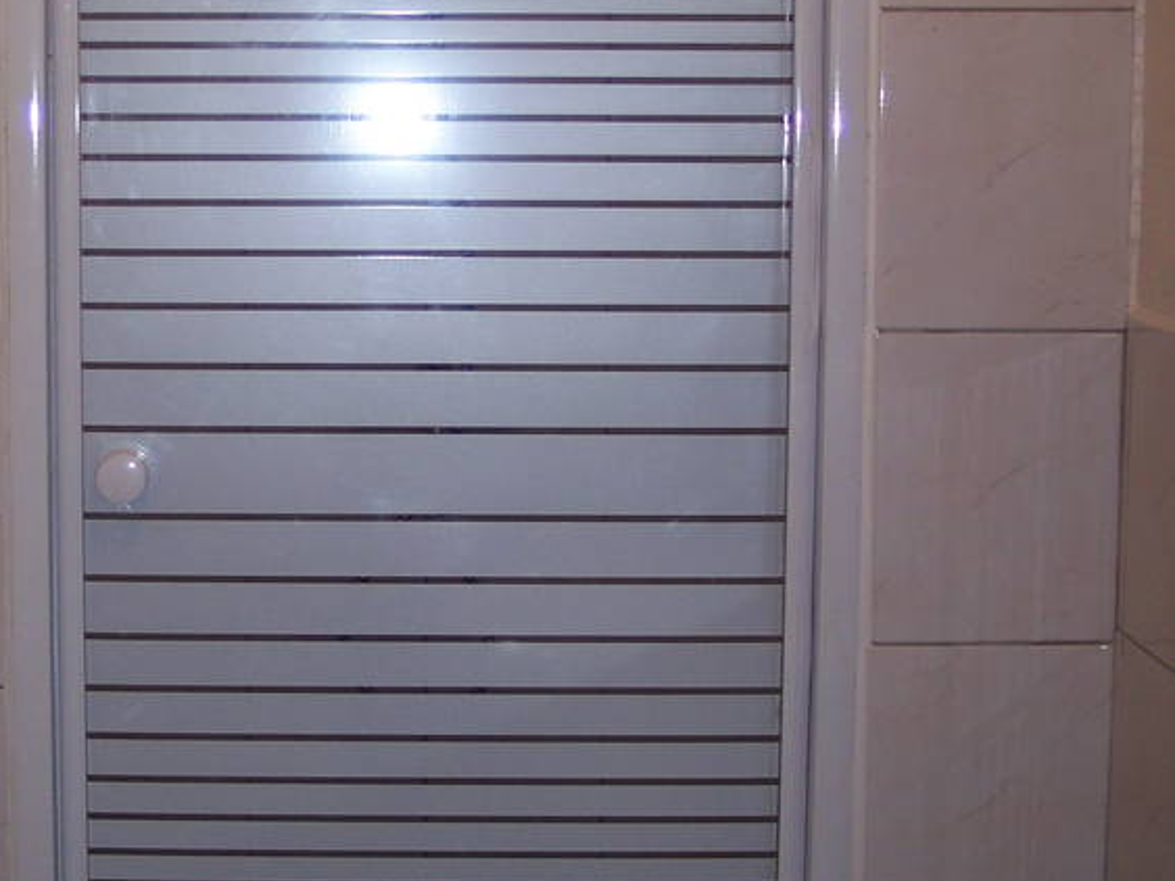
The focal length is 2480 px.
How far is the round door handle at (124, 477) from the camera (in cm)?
196.5
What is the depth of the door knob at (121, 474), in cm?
196.5
